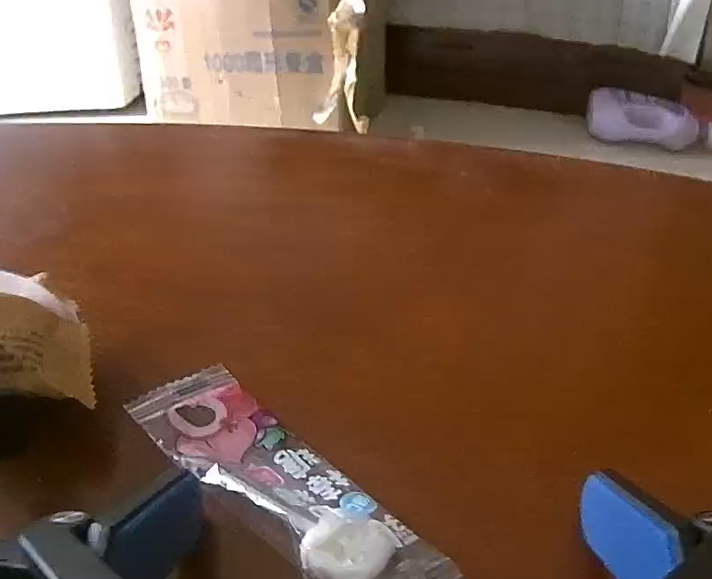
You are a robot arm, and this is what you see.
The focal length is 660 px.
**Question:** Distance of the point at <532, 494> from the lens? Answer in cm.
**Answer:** 15.9 centimeters

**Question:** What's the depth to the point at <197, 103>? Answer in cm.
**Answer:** 137.4 centimeters

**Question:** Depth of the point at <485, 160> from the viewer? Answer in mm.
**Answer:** 310 millimeters

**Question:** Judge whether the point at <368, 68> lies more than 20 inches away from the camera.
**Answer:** yes

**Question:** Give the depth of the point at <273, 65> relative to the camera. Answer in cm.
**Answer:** 126.1 centimeters

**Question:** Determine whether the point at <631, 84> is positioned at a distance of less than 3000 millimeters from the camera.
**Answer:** yes

